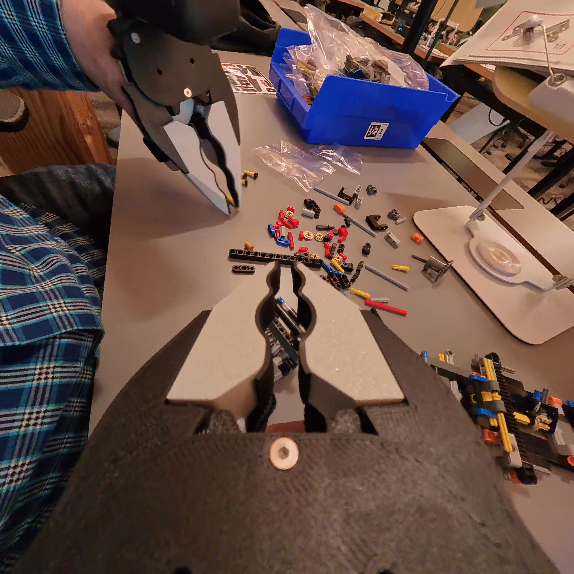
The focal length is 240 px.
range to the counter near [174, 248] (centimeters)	24.7
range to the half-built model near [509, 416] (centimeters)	20.0
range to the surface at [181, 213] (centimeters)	27.7
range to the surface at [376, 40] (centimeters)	232.4
